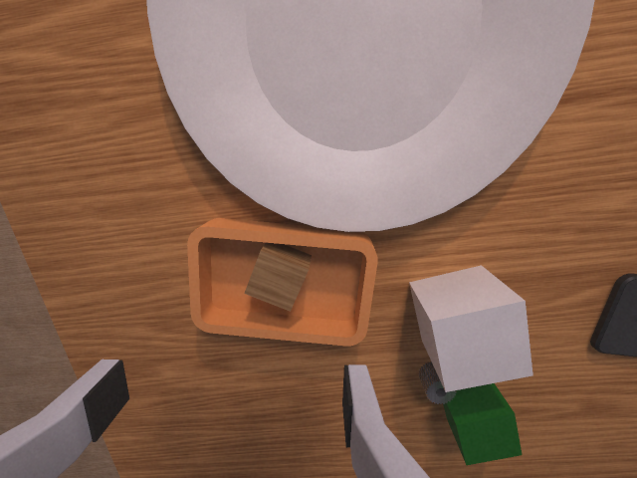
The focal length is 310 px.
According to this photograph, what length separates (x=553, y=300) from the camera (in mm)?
247

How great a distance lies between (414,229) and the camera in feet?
0.770

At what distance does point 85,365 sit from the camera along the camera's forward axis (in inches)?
11.29

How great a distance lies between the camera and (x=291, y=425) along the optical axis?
298 millimetres

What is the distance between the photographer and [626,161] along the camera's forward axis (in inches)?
8.43

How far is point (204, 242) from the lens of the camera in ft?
0.752

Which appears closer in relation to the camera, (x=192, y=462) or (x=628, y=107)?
(x=628, y=107)

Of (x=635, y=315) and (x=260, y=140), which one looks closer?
(x=260, y=140)

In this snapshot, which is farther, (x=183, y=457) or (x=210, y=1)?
(x=183, y=457)

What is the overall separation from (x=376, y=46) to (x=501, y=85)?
0.083 meters

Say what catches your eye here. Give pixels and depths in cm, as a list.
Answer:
- tray (316, 300): 25.3 cm
- gear (434, 385): 24.9 cm
- plate (365, 97): 20.5 cm
- block (279, 275): 21.5 cm

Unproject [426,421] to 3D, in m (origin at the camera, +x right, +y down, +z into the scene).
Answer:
(0.102, 0.173, 0.289)

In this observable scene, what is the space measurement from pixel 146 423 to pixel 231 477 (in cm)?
10.6

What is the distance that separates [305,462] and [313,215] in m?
0.263

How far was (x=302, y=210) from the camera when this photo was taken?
215mm

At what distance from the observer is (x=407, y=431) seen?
0.294 m

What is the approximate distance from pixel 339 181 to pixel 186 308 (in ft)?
0.559

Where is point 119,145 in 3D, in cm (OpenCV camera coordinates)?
(-14.7, -6.9, 22.6)
